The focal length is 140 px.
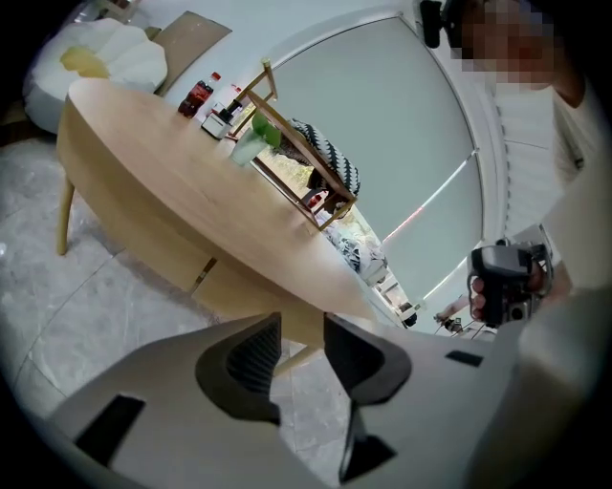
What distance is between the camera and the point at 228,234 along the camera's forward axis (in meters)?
0.140

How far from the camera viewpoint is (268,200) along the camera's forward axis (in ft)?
1.178

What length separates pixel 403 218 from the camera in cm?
128.1

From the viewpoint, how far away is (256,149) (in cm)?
36.8

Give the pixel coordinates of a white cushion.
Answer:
[106,58]

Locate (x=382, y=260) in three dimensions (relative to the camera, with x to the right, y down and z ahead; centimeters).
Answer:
(73.7, 15.8, 127.4)

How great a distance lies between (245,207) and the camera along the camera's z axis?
21.7cm

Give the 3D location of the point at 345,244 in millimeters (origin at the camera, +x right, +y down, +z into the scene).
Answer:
(391, 3, 1375)

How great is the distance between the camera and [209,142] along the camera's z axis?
0.292 metres

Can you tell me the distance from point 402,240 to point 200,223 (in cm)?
172.5

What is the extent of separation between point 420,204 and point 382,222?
1.594 feet

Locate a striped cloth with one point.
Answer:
(333, 158)

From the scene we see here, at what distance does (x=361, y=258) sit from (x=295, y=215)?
0.914 m

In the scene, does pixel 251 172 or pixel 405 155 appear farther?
pixel 405 155

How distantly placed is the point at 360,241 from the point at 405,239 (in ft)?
1.910

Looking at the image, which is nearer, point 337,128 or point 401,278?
point 337,128

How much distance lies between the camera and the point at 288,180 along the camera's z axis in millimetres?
1167

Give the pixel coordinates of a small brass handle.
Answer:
(202,275)

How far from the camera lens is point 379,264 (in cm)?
127.0

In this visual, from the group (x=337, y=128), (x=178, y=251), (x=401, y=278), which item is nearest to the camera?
(x=178, y=251)
